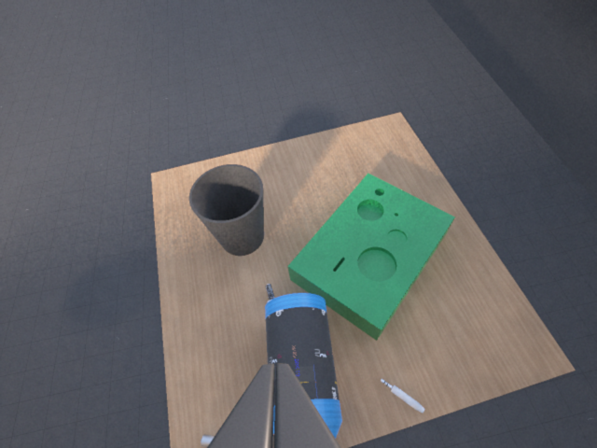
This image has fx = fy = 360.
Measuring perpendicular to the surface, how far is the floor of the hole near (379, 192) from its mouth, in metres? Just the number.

0.01

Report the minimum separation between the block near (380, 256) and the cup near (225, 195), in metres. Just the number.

0.06

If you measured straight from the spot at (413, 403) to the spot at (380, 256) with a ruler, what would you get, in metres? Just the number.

0.16

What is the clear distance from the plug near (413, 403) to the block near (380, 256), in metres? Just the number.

0.04

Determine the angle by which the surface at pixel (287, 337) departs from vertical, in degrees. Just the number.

74

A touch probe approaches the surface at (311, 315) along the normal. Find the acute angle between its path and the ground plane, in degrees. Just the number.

61

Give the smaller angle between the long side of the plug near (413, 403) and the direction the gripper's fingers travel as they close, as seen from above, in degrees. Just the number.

40

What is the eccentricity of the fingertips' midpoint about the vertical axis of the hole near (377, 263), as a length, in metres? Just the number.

0.19

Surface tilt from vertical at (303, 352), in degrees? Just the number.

82

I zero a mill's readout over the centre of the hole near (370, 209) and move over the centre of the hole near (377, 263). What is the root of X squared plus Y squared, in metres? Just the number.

0.08

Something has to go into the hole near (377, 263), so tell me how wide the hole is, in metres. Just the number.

0.05

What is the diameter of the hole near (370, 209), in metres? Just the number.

0.03

